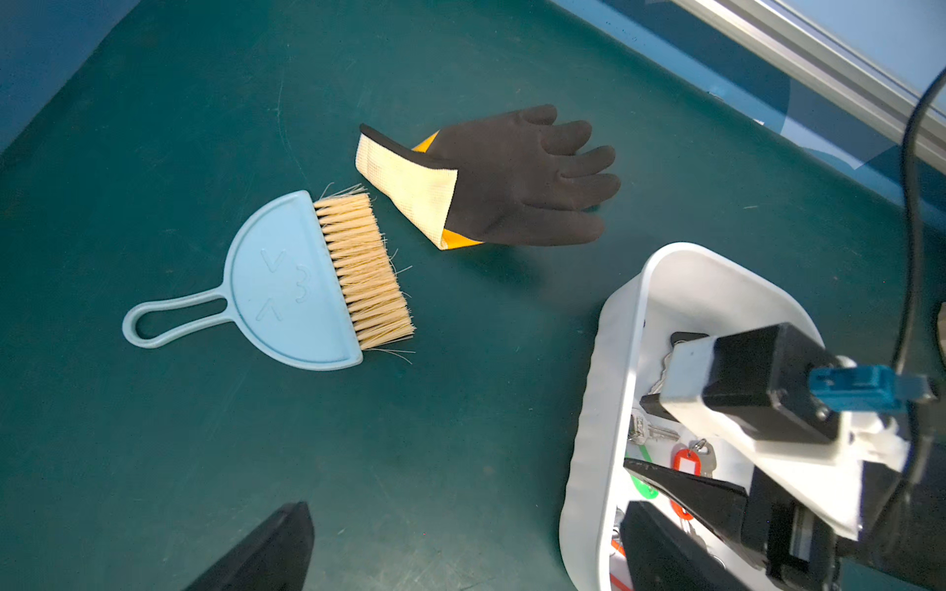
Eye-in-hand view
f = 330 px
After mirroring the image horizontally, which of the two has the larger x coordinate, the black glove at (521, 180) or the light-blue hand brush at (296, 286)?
The light-blue hand brush.
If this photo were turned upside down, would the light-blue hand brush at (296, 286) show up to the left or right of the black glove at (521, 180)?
Right.
